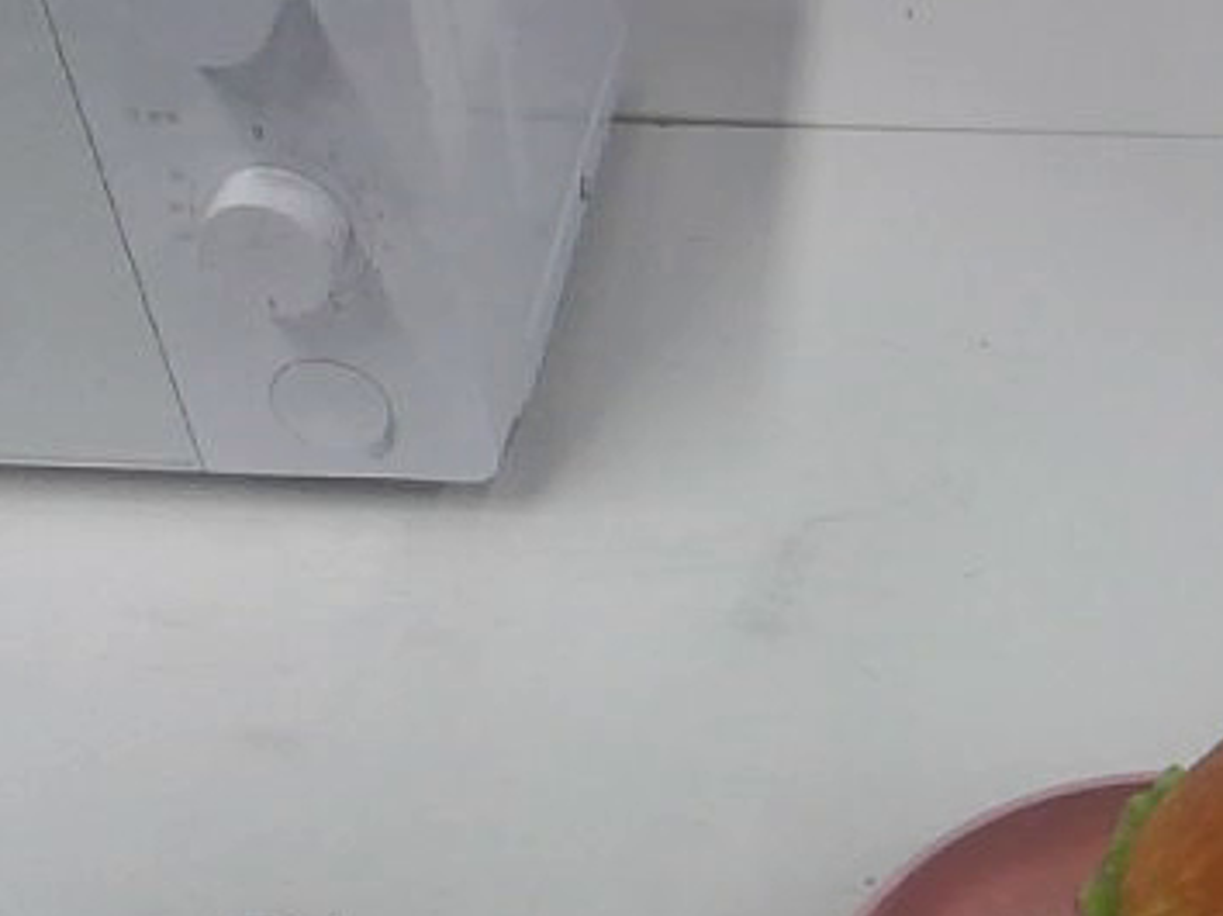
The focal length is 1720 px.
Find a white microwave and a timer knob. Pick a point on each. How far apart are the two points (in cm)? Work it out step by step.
White microwave: at (146, 150), depth ≈ 46.3 cm
Timer knob: at (278, 229), depth ≈ 45.8 cm
Offset across the image ≈ 4.2 cm
Depth offset = 46.3 - 45.8 = 0.5 cm
Distance = √(offset across the image² + depth offset²) = √(4.2² + 0.5²) = 4.2 cm
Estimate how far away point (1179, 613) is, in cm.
52.3
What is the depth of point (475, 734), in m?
0.490
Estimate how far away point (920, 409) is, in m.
0.592
